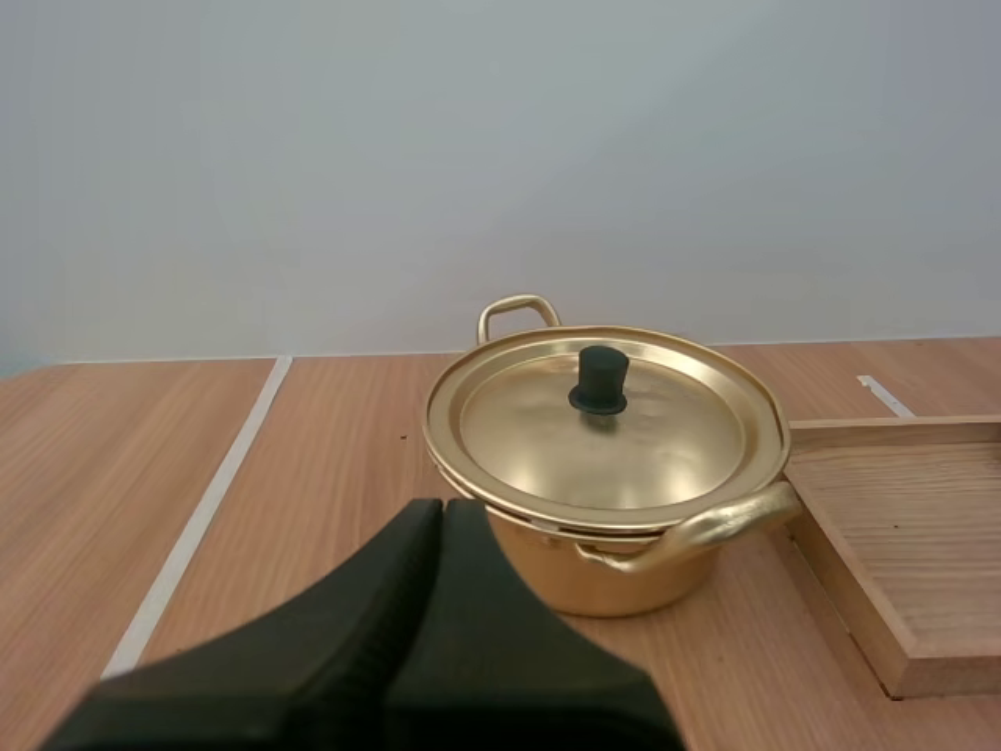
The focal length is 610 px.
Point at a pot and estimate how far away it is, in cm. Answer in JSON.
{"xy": [620, 449], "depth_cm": 26.0}
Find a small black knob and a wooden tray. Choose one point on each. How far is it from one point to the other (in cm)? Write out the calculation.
Small black knob: at (596, 395), depth ≈ 28.1 cm
Wooden tray: at (898, 531), depth ≈ 30.9 cm
Gap in the image plane ≈ 17.4 cm
Depth gap = 30.9 − 28.1 = 2.8 cm
Total distance = √(gap in the image plane² + depth gap²) = √(17.4² + 2.8²) = 17.6 cm
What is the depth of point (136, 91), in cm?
38.7
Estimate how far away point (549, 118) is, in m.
0.412
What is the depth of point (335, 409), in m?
0.428
